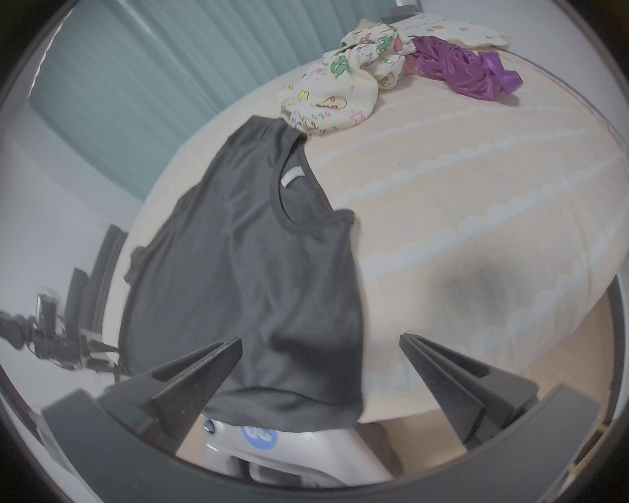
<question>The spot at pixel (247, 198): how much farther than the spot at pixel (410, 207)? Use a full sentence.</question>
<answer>The range offset of the spot at pixel (247, 198) beyond the spot at pixel (410, 207) is 85 mm.</answer>
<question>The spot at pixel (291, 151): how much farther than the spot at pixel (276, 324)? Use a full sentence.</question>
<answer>The range offset of the spot at pixel (291, 151) beyond the spot at pixel (276, 324) is 104 mm.</answer>
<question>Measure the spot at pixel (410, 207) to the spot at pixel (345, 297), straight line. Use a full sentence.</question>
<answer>The Euclidean distance from the spot at pixel (410, 207) to the spot at pixel (345, 297) measures 93 mm.</answer>
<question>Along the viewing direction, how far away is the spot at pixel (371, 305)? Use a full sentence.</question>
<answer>The range from the camera to the spot at pixel (371, 305) is 117 mm.</answer>
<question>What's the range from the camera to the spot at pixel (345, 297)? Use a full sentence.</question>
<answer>The distance from the camera to the spot at pixel (345, 297) is 118 mm.</answer>
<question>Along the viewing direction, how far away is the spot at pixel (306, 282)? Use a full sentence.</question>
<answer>The spot at pixel (306, 282) has a depth from the camera of 135 mm.</answer>
